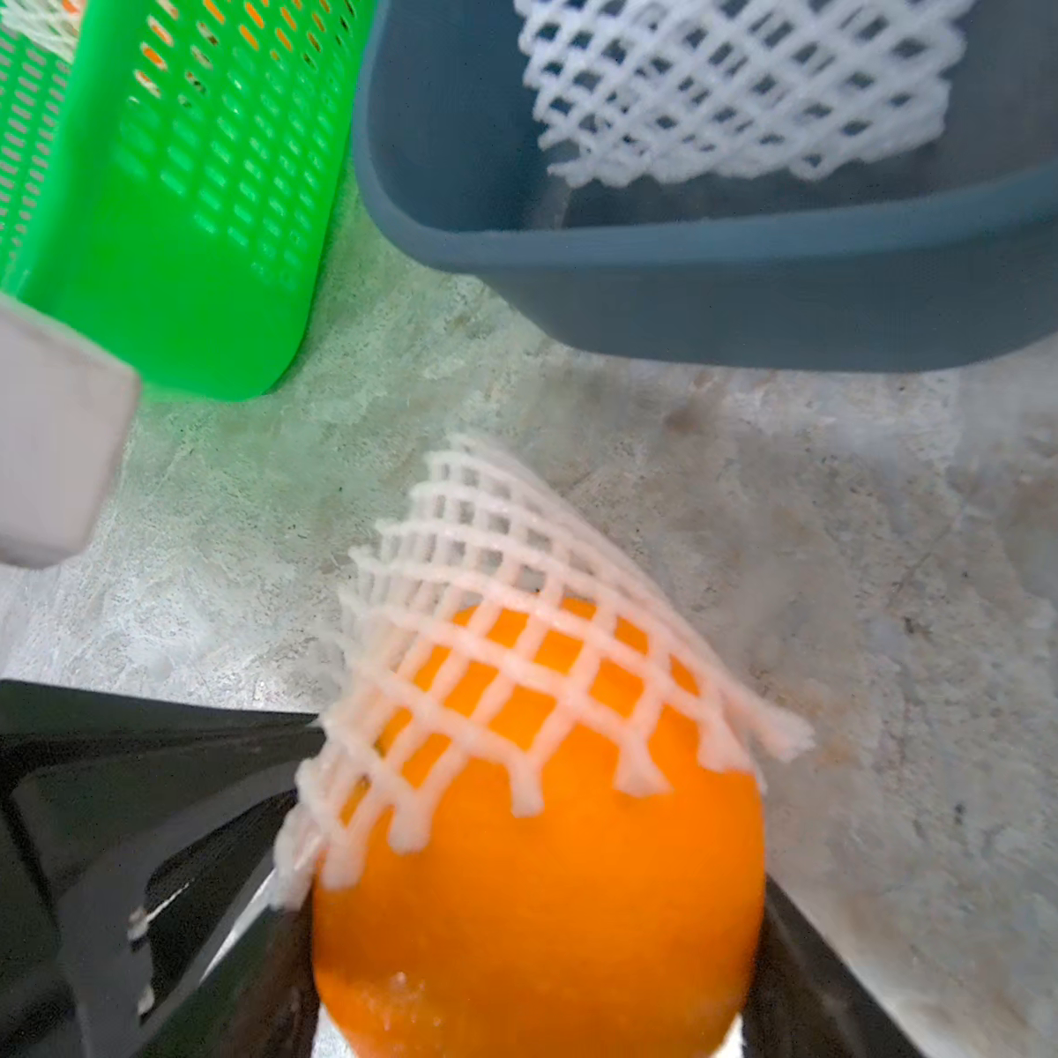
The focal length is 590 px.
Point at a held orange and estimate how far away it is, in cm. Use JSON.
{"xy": [540, 897], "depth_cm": 7.0}
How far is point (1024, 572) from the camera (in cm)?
11.3
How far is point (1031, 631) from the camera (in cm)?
11.1
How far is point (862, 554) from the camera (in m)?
0.128
